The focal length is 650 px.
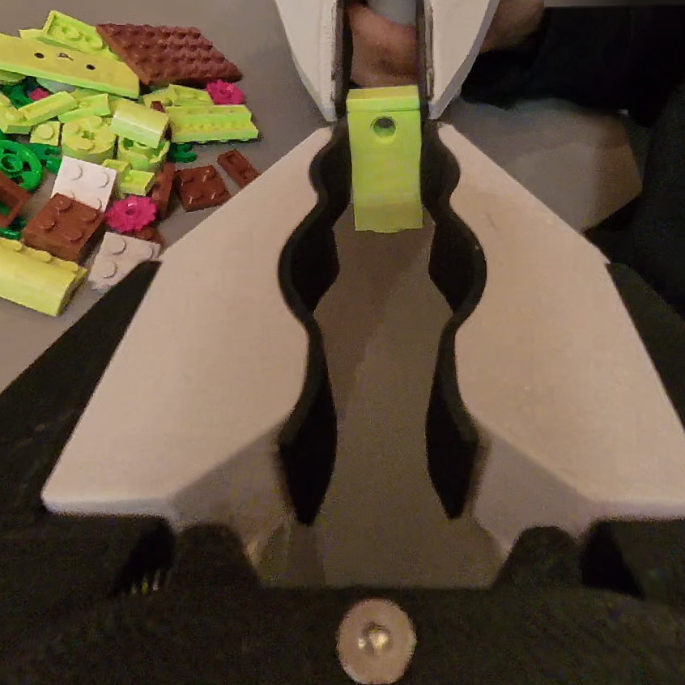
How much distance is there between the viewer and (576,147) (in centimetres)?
31.7

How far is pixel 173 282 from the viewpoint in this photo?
0.092 m

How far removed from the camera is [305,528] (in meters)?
0.182

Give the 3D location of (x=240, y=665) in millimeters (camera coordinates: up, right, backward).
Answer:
(-23, -7, -56)

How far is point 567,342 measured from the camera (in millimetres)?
82

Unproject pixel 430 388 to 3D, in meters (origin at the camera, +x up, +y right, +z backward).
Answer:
(-0.012, 0.029, -0.217)

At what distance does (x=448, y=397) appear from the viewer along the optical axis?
0.253 ft

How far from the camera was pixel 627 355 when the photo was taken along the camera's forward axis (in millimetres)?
80

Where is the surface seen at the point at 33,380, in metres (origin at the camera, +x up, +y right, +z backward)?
(-0.003, -0.035, -0.081)

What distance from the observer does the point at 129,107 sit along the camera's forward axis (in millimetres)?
206

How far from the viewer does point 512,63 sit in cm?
29.8

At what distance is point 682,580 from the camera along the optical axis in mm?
62
